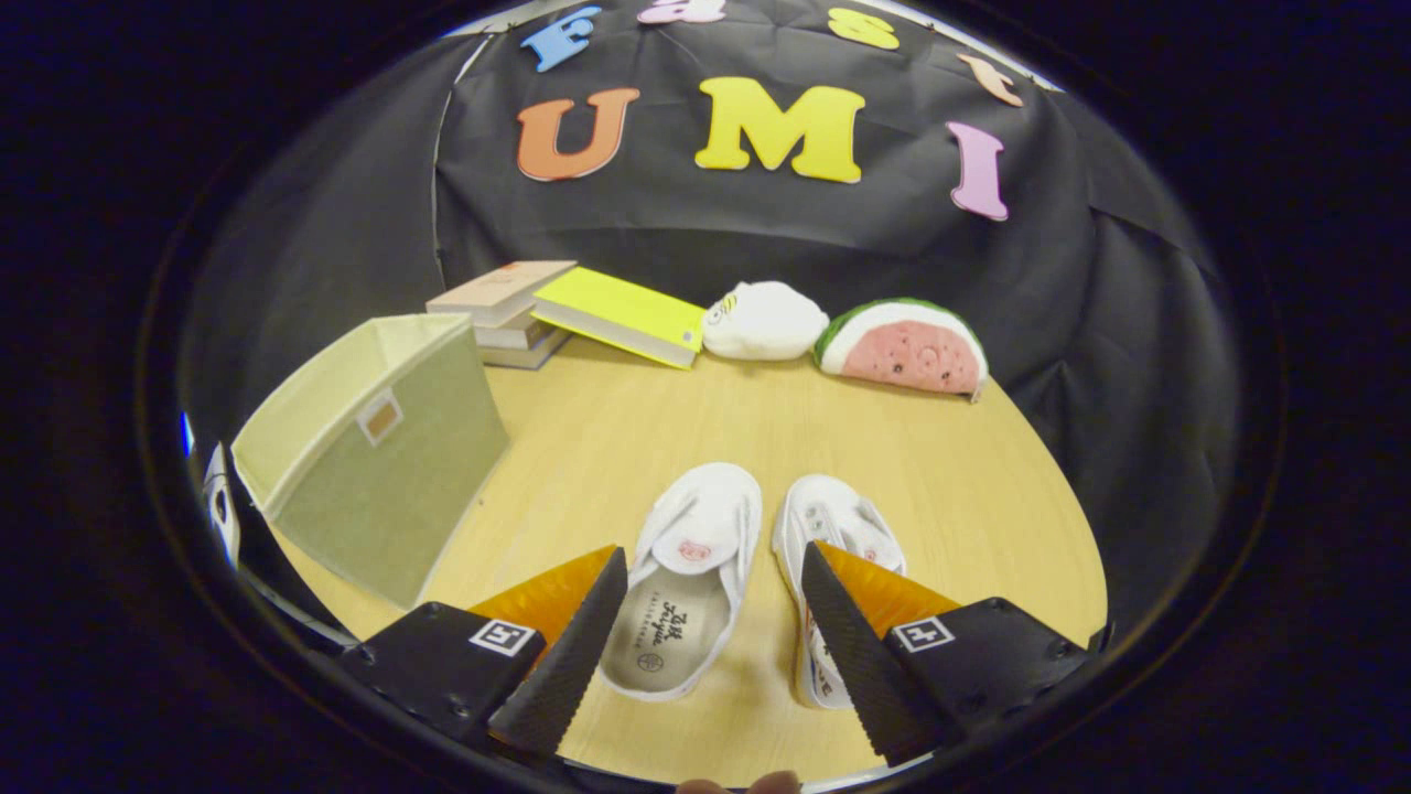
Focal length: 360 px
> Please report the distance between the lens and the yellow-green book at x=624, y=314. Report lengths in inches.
19.6 in
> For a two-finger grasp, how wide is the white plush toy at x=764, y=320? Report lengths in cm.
19.7 cm
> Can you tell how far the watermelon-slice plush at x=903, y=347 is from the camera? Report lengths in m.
0.456 m
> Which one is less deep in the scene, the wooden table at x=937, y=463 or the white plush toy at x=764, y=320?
the wooden table
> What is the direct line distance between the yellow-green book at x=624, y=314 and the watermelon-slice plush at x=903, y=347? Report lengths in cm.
41.2 cm
